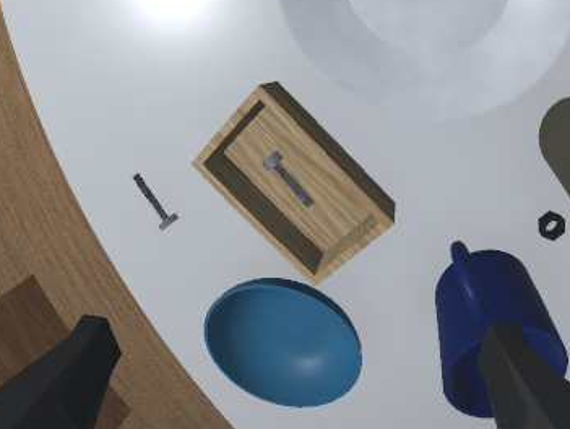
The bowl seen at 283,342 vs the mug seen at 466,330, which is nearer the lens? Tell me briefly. That's the mug.
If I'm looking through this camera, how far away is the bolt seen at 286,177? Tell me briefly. Roughly 294 millimetres from the viewpoint.
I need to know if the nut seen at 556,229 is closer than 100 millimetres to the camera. no
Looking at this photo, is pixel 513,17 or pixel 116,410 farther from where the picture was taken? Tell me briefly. Pixel 116,410 lies farther out.
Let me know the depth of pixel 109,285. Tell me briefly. Its depth is about 1468 millimetres.
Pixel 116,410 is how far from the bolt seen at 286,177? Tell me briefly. Estimated: 1936 millimetres.
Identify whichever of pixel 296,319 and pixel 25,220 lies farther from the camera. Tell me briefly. Farther: pixel 25,220
